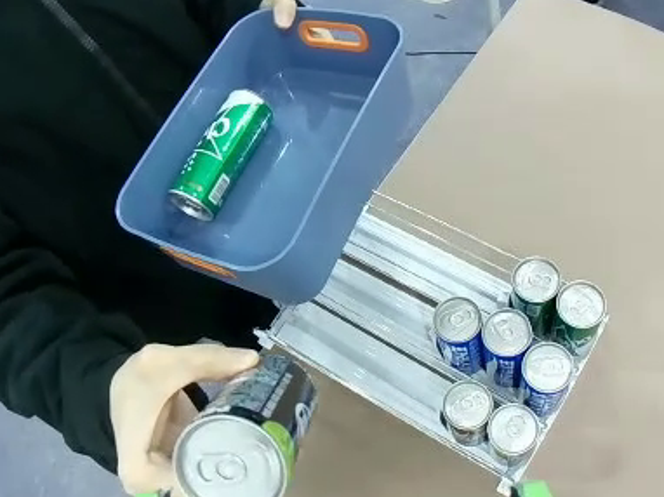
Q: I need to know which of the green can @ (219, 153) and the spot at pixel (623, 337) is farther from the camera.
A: The spot at pixel (623, 337)
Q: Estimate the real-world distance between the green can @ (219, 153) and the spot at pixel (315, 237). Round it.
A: 15 centimetres
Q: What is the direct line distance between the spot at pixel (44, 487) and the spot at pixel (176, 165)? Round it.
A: 164 centimetres
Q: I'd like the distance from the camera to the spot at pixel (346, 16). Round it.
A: 59 centimetres
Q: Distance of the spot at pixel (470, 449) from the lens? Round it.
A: 69 centimetres
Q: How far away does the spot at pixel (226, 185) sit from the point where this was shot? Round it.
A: 61 centimetres
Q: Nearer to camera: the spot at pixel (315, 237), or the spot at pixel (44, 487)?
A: The spot at pixel (315, 237)
